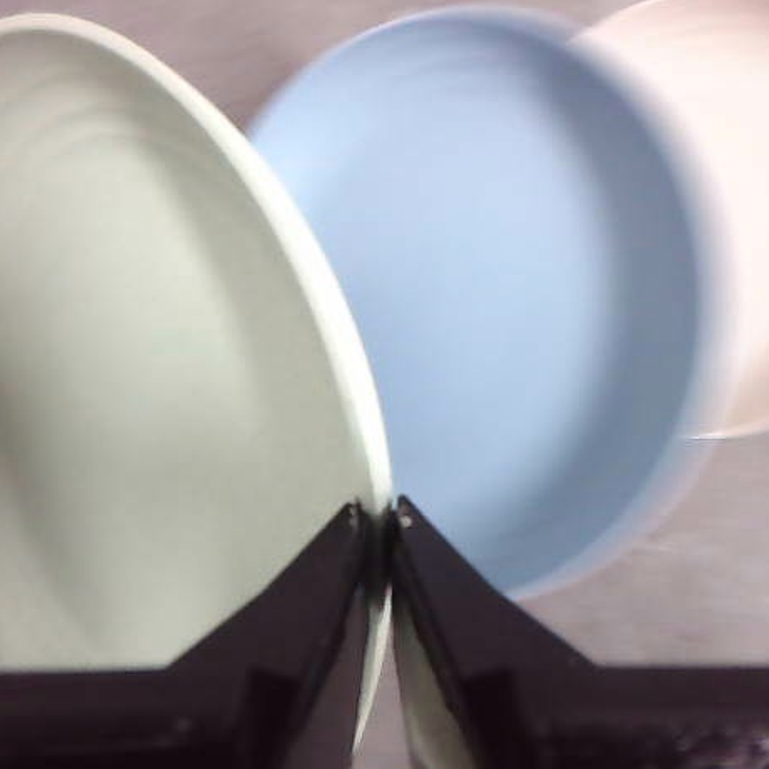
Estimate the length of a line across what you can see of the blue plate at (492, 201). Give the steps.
Real size ≈ 18.1 cm
Edge pixels: (408, 19), (625, 543)
Size in pixels = √((625 − 408)² + (543 − 19)²) = 567 px
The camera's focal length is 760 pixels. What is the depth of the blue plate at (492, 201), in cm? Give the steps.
Distance from the camera = focal length × real size / size in pixels = 760 × 18.1 / 567 = 24.3 cm
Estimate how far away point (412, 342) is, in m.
0.289
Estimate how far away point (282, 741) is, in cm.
6.7
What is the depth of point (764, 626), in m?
0.393
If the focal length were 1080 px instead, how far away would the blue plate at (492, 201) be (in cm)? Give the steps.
Distance from the camera = focal length × real size / size in pixels = 1080 × 18.1 / 567 = 34.5 cm
